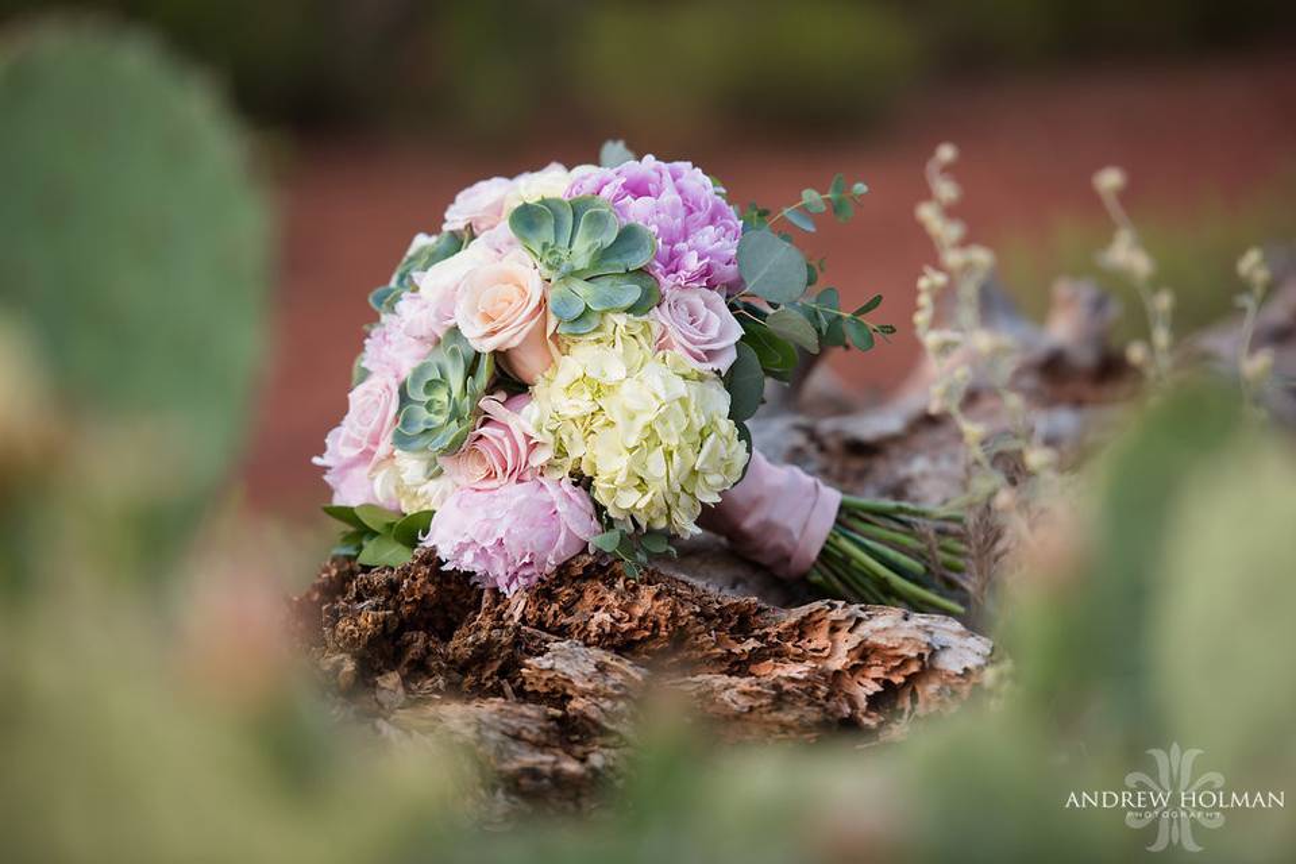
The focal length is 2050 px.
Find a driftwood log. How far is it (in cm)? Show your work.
Pixel: (620, 656)
Edge pixels: (317, 656), (982, 672)
Size in the image = √((982 - 317)² + (672 - 656)²) = 665 px
Actual size ≈ 35.1 cm
Distance from the camera = focal length × actual size / size in the image = 2050 × 35.1 / 665 = 108.2 cm
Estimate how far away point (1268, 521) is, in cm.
71.2
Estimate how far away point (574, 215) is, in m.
1.108
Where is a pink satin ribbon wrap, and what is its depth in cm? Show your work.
Pixel: (775, 517)
Edge pixels: (704, 509), (832, 523)
Size in the image = √((832 - 704)² + (523 - 509)²) = 129 px
Actual size ≈ 7.7 cm
Distance from the camera = focal length × actual size / size in the image = 2050 × 7.7 / 129 = 122.4 cm
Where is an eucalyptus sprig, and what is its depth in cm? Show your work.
Pixel: (793, 285)
Edge pixels: (787, 380), (803, 191)
Size in the image = √((803 - 787)² + (380 - 191)²) = 190 px
Actual size ≈ 10.8 cm
Distance from the camera = focal length × actual size / size in the image = 2050 × 10.8 / 190 = 116.5 cm
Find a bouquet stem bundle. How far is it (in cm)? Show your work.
Pixel: (893, 555)
Edge pixels: (821, 551), (965, 560)
Size in the image = √((965 - 821)² + (560 - 551)²) = 144 px
Actual size ≈ 8.9 cm
Distance from the camera = focal length × actual size / size in the image = 2050 × 8.9 / 144 = 126.7 cm
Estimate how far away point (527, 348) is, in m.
1.098
